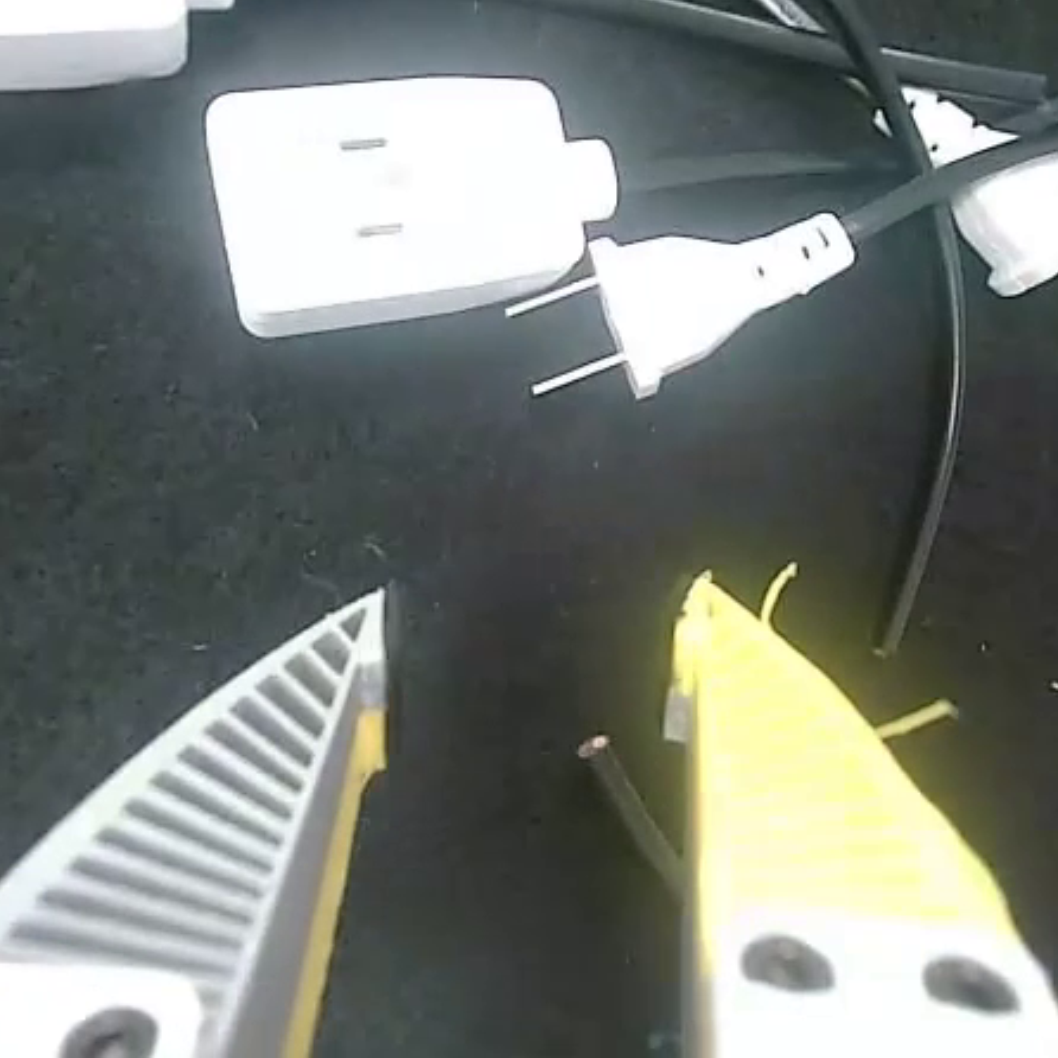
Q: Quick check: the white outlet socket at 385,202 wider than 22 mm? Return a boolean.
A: True
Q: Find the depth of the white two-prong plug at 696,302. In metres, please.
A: Somewhere near 0.160 m.
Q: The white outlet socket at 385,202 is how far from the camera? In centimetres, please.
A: That's 14.7 cm.
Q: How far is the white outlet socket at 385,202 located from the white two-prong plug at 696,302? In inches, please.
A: That's roughly 1.9 in.
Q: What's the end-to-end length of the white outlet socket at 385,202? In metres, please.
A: Around 0.056 m long.
